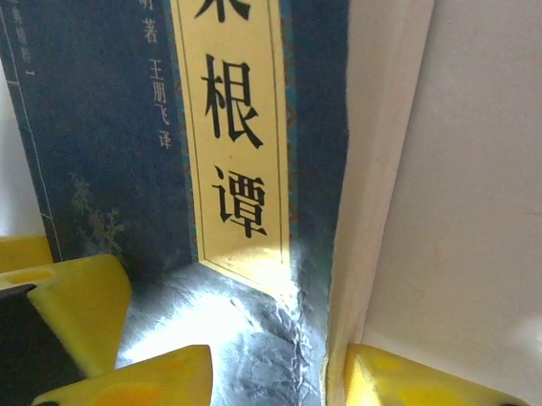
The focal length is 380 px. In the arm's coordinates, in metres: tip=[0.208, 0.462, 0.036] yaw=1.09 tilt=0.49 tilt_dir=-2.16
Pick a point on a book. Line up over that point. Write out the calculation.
Book: at (184, 128)
Going straight down, the gripper lands at: (292, 344)
Gap right in the picture: about -0.028 m
Gap up in the picture: about 0.054 m
Picture right, in the arm's axes = (cos(yaw), sin(yaw)) = (cos(1.09), sin(1.09)) = (0.462, 0.887)
Picture up, in the arm's axes = (-sin(yaw), cos(yaw)) = (-0.887, 0.462)
Move = gap right * picture right + gap up * picture up = -0.028 * (0.462, 0.887) + 0.054 * (-0.887, 0.462) = (-0.061, 0.000) m
New position = tip + move = (0.208, 0.462) + (-0.061, 0.000) = (0.147, 0.462) m
Length of the move = sqrt((-0.061)^2 + 0.000^2) = 0.061 m
Lined up already (within 0.02 m)? 0.061 >= 0.02, so no
